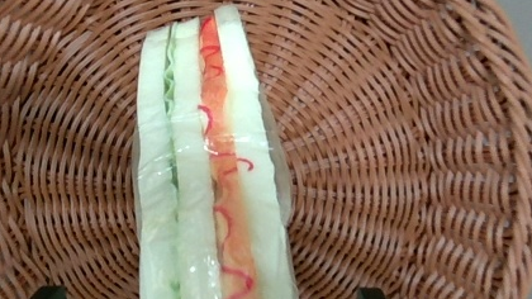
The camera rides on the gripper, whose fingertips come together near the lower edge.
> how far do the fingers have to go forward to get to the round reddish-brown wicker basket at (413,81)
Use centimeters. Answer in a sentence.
Projected onto the approach axis, the distance from the fingertips to the round reddish-brown wicker basket at (413,81) comes to 9.8 cm.
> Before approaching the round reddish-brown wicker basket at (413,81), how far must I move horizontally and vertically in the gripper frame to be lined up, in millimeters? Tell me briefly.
It's 95 mm to the right and 66 mm up.
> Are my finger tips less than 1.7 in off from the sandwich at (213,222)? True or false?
true
